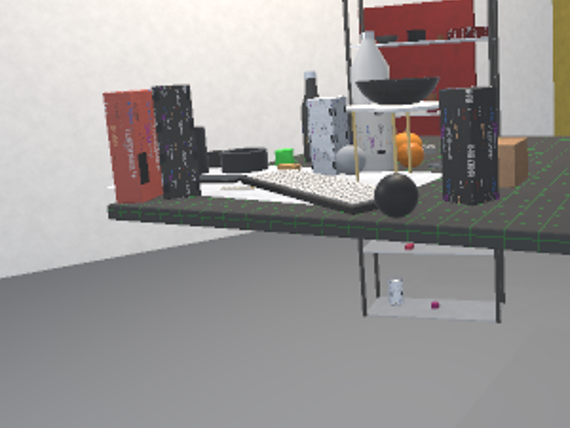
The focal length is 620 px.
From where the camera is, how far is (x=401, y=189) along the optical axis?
2.979ft

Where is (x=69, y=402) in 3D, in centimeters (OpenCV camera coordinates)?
(-70.5, 62.3, 231.3)

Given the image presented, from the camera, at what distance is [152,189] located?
1.287 meters

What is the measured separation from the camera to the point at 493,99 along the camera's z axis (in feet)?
3.169

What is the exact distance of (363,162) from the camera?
4.385 ft

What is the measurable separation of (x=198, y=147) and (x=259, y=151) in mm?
143

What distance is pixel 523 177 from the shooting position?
3.703ft

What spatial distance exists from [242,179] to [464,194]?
0.540m

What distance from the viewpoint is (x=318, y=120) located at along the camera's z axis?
1363 mm

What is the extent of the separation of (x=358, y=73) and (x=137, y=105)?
456 millimetres

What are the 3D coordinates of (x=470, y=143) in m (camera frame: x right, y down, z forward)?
(0.294, -0.112, 0.953)

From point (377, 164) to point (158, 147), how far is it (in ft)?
1.508

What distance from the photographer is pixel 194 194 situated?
4.170 feet

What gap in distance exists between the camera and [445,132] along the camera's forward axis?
3.265ft

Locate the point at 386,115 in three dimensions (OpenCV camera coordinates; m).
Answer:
(0.225, -0.221, 1.357)

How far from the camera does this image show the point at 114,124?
1.232 metres
